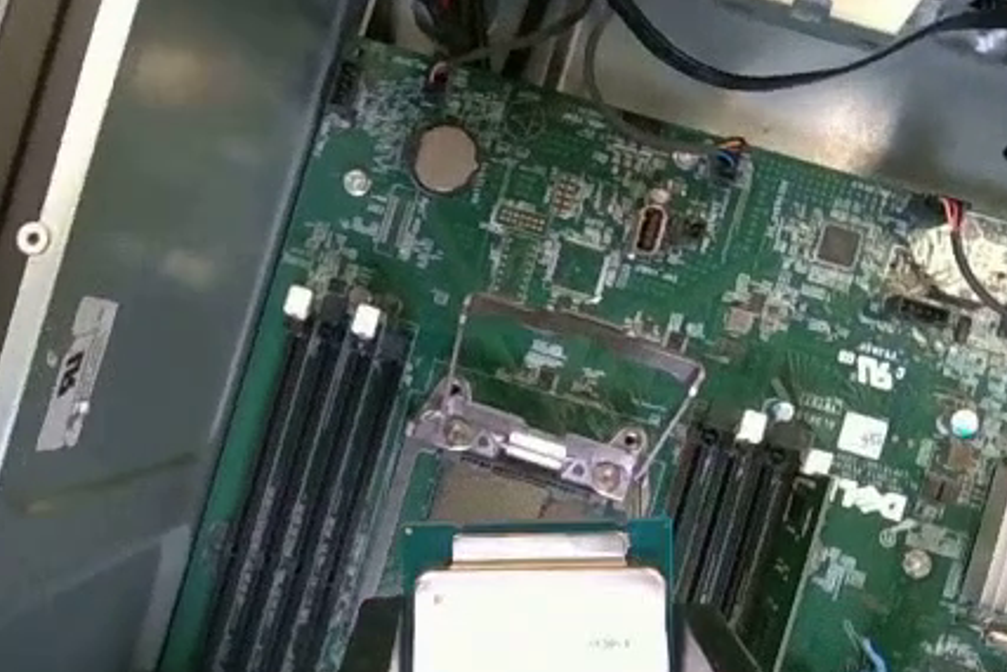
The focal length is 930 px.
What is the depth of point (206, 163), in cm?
21.6
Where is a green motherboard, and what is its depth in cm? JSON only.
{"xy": [805, 281], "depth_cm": 28.4}
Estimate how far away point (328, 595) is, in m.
0.285
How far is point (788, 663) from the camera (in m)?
0.282
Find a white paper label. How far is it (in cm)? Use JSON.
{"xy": [81, 364], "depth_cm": 18.2}
